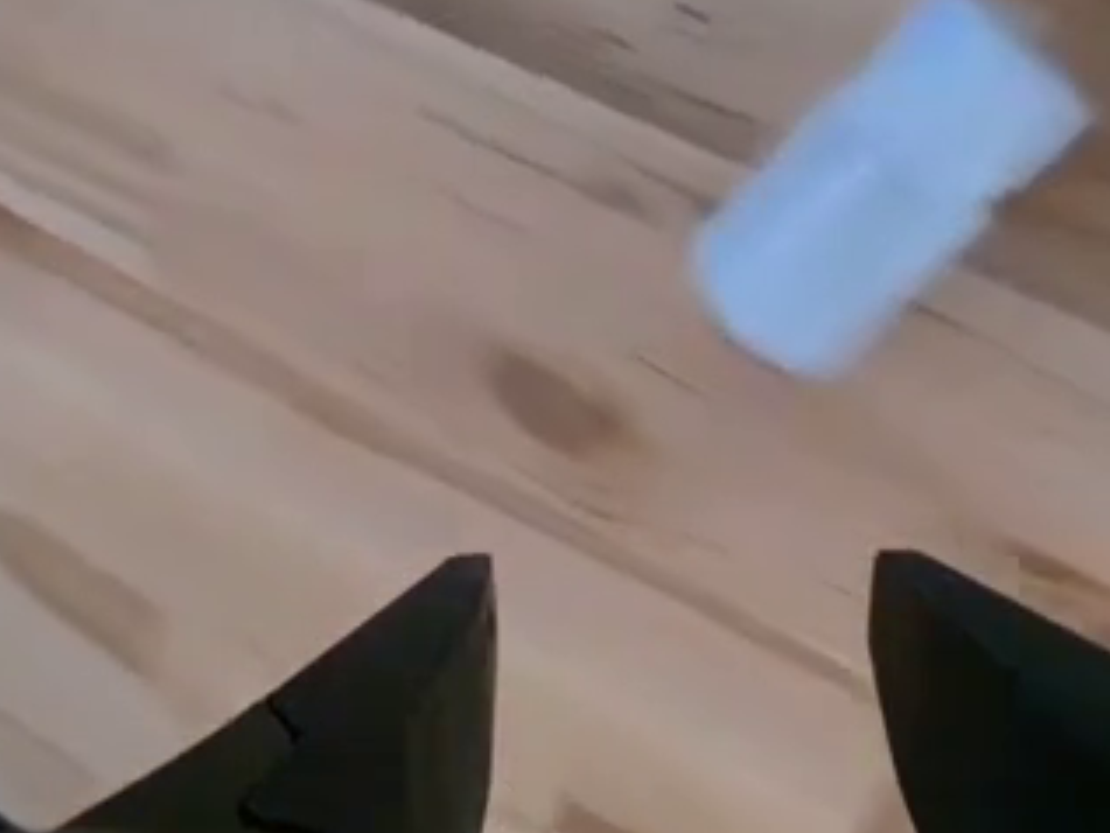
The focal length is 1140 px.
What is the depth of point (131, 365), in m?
0.291
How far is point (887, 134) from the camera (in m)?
0.171
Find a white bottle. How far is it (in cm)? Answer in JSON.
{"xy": [845, 225], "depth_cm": 17.8}
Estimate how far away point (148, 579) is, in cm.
31.8
